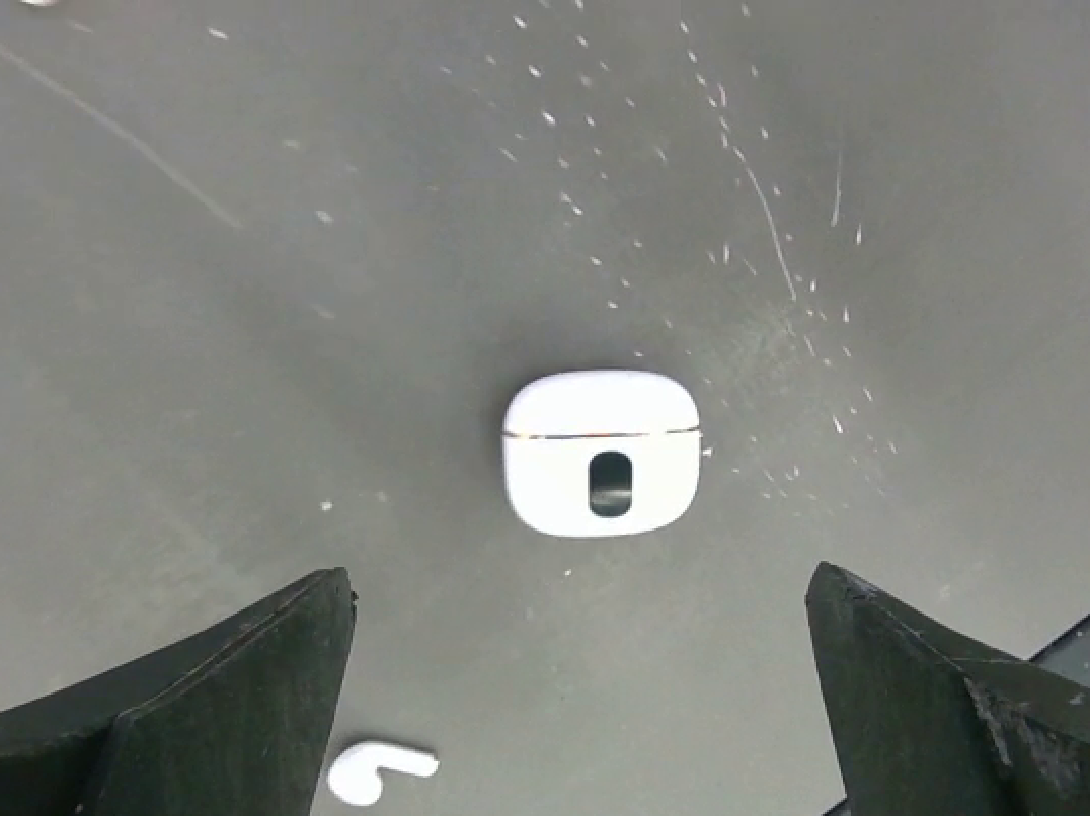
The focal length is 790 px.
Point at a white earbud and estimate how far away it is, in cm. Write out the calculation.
Pixel: (355, 784)
Edges: (331, 790), (412, 749)
Size in pixels = sqrt((412 - 331)^2 + (790 - 749)^2) = 91 px
Real size ≈ 2.7 cm
Distance = focal length * real size / size in pixels = 790 * 2.7 / 91 = 23.4 cm
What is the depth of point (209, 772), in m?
0.095
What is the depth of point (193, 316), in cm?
20.7
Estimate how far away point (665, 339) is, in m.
0.226
